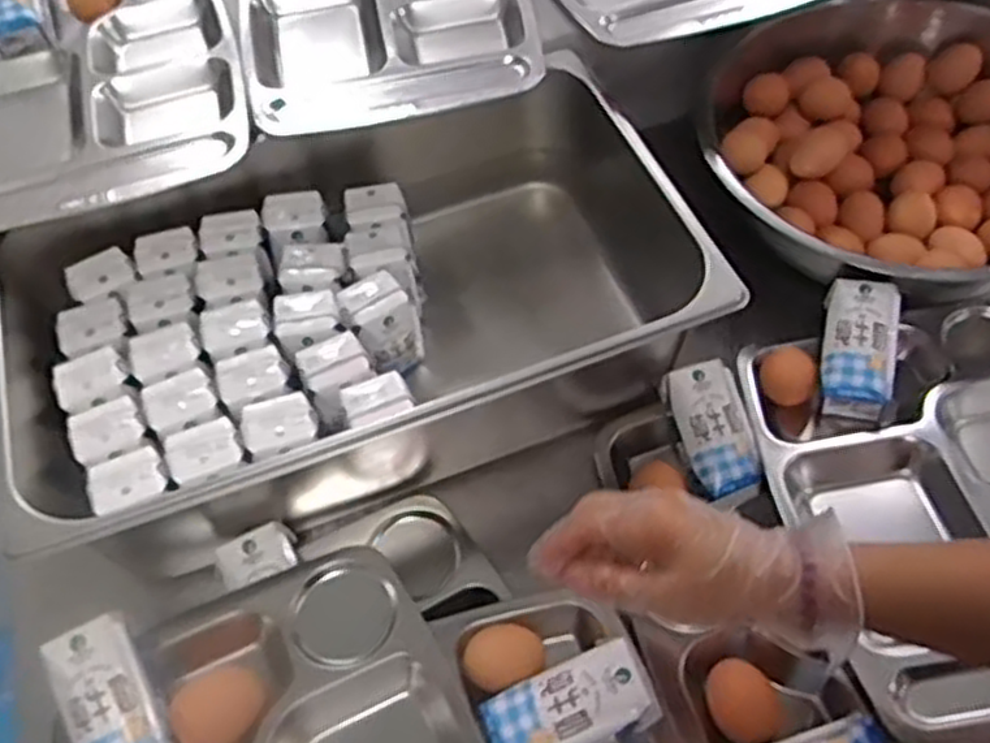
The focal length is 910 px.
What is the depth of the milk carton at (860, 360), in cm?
70.4
